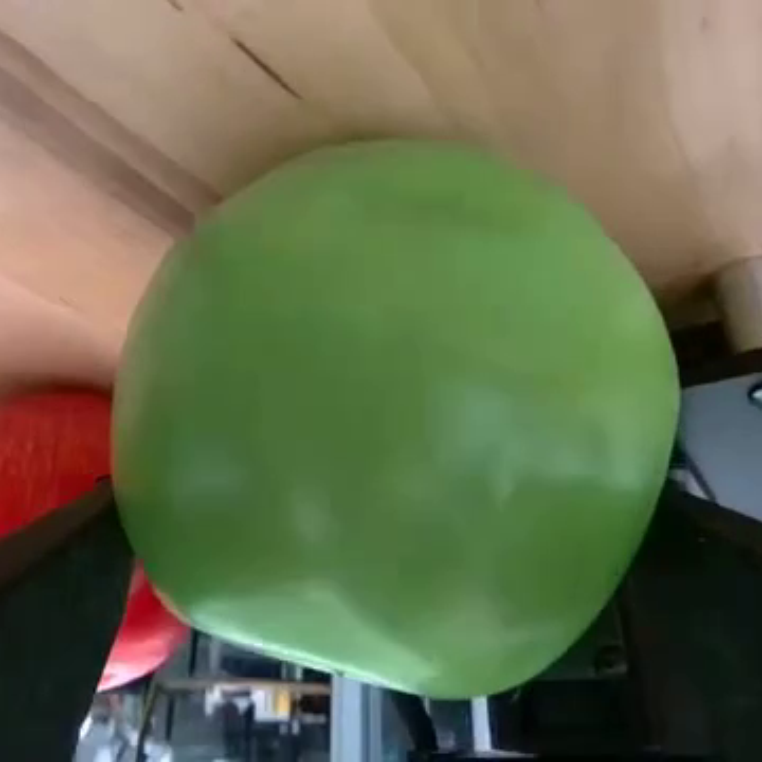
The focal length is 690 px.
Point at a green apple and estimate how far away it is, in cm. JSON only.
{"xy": [398, 390], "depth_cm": 7.2}
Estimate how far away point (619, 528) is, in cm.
8.1
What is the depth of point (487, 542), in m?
0.074
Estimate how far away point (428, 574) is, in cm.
7.3
